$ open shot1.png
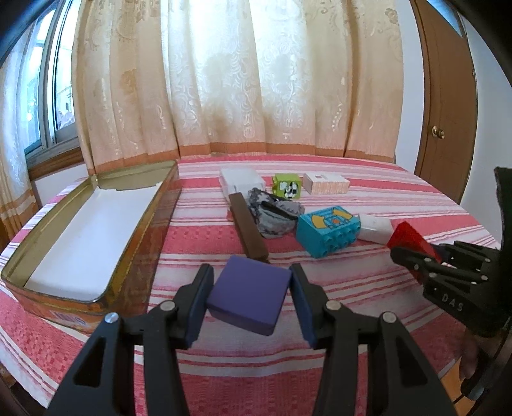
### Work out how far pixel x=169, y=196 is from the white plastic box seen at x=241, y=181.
0.101m

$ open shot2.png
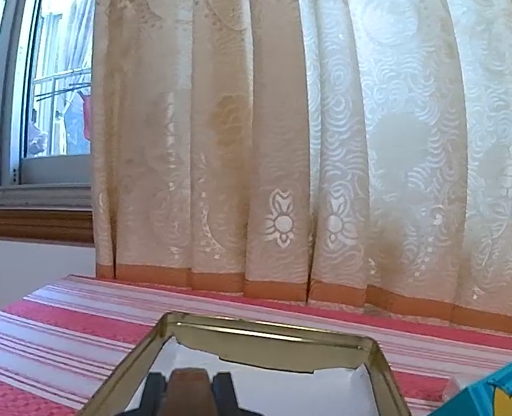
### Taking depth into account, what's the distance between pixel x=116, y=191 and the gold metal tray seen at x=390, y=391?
0.461m

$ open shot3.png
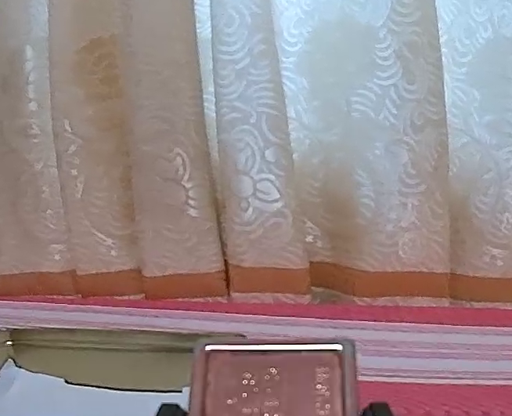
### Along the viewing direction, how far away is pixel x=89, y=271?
0.524m

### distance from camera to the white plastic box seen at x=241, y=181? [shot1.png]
0.258m

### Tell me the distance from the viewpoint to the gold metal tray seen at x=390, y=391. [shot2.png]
0.224m

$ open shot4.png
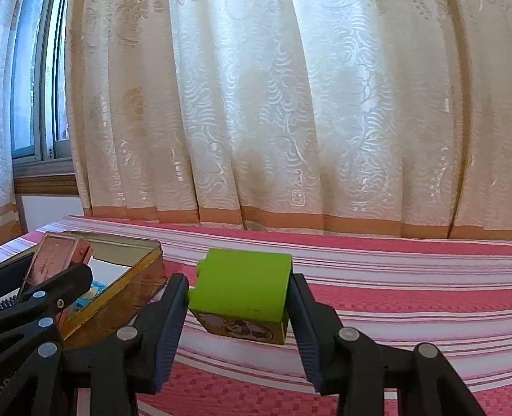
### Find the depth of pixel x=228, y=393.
0.178m

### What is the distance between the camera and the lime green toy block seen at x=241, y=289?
0.104m

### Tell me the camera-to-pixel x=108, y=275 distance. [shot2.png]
0.538m

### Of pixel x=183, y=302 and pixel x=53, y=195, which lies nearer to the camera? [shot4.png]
pixel x=183, y=302

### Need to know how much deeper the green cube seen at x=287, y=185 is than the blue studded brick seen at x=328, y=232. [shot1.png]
0.116m

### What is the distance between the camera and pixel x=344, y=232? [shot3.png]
0.503m

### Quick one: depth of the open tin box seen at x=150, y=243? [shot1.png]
0.171m

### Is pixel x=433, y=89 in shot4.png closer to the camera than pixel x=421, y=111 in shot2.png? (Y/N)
Y

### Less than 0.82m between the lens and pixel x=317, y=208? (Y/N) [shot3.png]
Y

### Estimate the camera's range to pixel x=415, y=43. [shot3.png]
0.431m

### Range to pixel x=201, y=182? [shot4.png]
0.520m

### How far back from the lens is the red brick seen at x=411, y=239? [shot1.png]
0.142m

